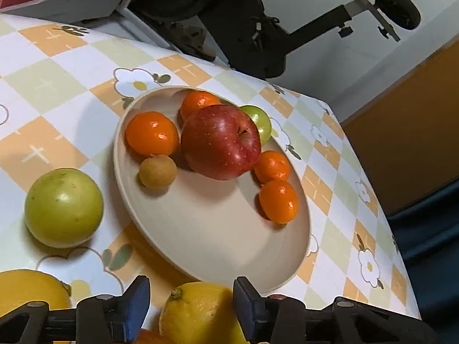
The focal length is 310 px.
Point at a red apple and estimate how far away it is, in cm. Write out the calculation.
Location: (220, 143)
Edge pixels: (220, 104), (220, 180)
Apparent size = 180 - 104 = 76 px
True size ~ 5.8 cm
Depth = focal length * true size / apparent size = 310 * 5.8 / 76 = 23.7 cm
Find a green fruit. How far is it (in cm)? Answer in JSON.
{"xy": [65, 201], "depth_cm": 16.0}
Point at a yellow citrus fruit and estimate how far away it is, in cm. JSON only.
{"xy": [0, 294], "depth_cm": 11.4}
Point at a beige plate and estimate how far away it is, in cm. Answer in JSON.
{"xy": [206, 226], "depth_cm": 25.2}
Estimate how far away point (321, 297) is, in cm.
29.5
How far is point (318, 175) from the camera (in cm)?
39.5
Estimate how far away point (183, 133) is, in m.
0.24
